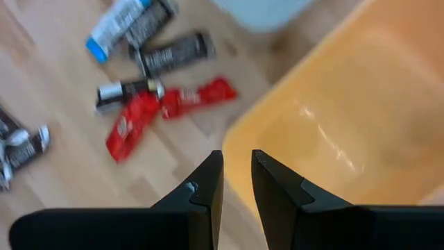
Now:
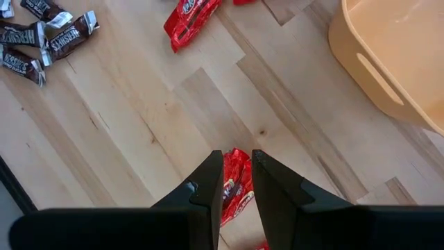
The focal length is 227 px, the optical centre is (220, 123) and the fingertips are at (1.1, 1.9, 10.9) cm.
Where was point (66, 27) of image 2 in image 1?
[24, 145]
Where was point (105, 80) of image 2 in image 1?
[59, 186]
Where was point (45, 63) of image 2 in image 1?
[6, 175]
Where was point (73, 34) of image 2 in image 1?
[29, 151]
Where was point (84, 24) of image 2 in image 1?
[39, 141]
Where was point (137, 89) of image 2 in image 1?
[88, 195]
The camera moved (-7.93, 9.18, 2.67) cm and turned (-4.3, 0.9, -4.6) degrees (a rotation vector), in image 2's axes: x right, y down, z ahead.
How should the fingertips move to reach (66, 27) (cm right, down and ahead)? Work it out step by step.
Match in image 1: (24, 145)
Lens distortion: small
With the camera's turn undone = (24, 145) rotated by (4.3, -0.9, 4.6) degrees = (18, 112)
Parallax in y = 112 − 27 = 85 px
Pixels from centre = 112 − 123 = -11 px
Depth = (focal length × move down − pixels from centre × move ahead) / parallax = (227 × 9.18 − (-11) × 2.67) / 85 = (2083.86 − (-29.37)) / 85 = 2113.23 / 85 = 24.9 cm
Right of the camera ≈ -17.2 cm
Down from the camera ≈ -10.7 cm
Offset = (right, down, depth) − fingertips = (-17.2, -10.7, 24.9) − (1.1, 1.9, 10.9) = (-18.3, -12.6, 14.0) cm
Between the fingers? no
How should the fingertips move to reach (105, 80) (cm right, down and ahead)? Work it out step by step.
Match in image 1: (59, 186)
Lens distortion: small
With the camera's turn undone = (59, 186) rotated by (4.3, -0.9, 4.6) degrees = (52, 156)
Parallax in y = 156 − 80 = 76 px
Pixels from centre = 156 − 123 = 33 px
Depth = (focal length × move down − pixels from centre × move ahead) / parallax = (227 × 9.18 − 33 × 2.67) / 76 = (2083.86 − 88.11) / 76 = 1995.75 / 76 = 26.3 cm
Right of the camera ≈ -13.6 cm
Down from the camera ≈ -5.1 cm
Offset = (right, down, depth) − fingertips = (-13.6, -5.1, 26.3) − (1.1, 1.9, 10.9) = (-14.7, -7.0, 15.4) cm
Between the fingers? no
